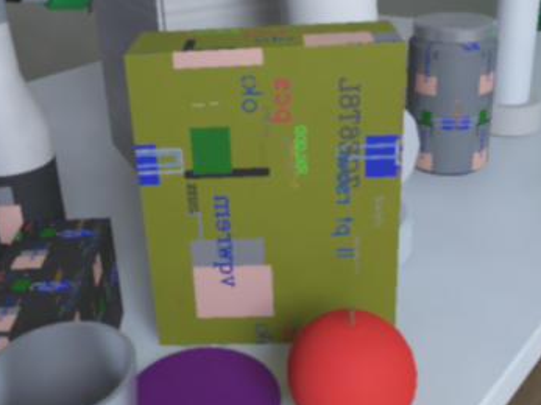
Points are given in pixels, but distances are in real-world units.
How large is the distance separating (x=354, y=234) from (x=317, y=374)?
0.10m

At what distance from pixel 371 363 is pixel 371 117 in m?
0.14

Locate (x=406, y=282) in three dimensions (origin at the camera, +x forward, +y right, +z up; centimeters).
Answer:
(54.2, 10.3, -6.1)

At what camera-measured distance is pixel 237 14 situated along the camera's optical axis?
57.3cm

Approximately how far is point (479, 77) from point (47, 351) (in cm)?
47.7

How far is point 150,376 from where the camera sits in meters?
0.45

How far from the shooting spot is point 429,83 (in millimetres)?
671

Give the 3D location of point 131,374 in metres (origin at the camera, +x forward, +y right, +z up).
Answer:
(0.322, -0.064, -0.079)

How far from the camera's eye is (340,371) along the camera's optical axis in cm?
36.9

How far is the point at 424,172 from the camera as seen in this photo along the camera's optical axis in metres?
0.72

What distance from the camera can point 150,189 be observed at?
42.6 centimetres

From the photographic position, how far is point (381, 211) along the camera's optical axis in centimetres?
43.4

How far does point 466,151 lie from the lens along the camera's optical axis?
0.69 metres

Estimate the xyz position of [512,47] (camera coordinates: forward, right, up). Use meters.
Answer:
(0.764, 0.263, 0.169)

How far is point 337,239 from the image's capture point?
44.3 cm
